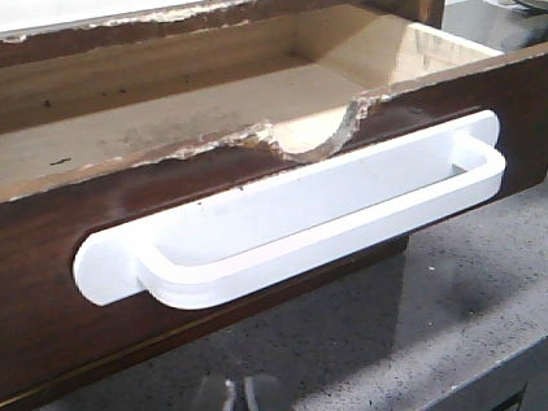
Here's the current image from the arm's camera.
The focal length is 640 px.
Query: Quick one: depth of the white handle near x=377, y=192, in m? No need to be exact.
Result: 0.28
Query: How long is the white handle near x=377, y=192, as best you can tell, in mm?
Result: 183
